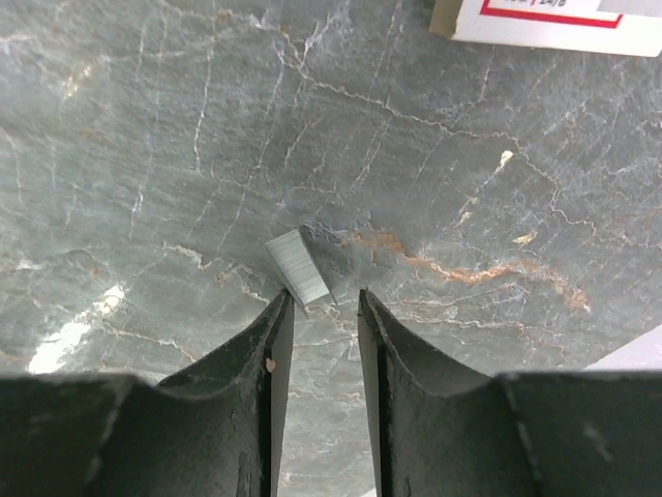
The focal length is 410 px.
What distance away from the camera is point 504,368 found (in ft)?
0.824

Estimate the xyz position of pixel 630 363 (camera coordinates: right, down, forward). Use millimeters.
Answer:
(237, 90, 314)

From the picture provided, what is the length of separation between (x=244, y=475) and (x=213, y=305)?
81 mm

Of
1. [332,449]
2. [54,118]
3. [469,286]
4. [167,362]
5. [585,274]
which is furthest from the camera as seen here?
[332,449]

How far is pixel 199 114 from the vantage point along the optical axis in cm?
9.9

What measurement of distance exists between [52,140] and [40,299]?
54 millimetres

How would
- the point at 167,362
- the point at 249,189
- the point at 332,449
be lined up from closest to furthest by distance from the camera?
the point at 249,189
the point at 167,362
the point at 332,449

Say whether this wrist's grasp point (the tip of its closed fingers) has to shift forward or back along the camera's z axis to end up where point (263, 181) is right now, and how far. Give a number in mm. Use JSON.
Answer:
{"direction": "back", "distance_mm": 33}

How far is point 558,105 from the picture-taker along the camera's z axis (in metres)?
0.128

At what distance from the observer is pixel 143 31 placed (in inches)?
3.32

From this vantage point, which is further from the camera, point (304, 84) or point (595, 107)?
point (595, 107)

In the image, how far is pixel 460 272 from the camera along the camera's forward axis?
0.172 meters

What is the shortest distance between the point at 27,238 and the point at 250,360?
0.239 ft

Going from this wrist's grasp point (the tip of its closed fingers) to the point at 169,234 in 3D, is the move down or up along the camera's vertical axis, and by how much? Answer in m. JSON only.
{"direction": "up", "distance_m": 0.022}

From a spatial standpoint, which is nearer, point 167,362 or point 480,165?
point 480,165

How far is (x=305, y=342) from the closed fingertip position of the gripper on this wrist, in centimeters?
3.3

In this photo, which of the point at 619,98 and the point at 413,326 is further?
the point at 413,326

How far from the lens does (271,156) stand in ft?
0.366

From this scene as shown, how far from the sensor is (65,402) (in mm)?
33

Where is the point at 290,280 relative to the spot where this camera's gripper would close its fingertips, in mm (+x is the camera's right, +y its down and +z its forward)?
(-11, -7, -8)

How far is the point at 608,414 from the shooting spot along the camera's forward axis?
1.27 inches

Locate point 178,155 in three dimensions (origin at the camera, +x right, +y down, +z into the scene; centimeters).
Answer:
(-3.9, -2.4, 10.4)

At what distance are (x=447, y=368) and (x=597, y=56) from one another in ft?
0.354

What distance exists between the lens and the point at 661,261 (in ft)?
0.718

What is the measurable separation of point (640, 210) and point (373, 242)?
13.1 centimetres

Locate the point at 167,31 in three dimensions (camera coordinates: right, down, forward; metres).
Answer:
(-0.035, -0.046, 0.085)

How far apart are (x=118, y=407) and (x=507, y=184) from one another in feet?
0.472
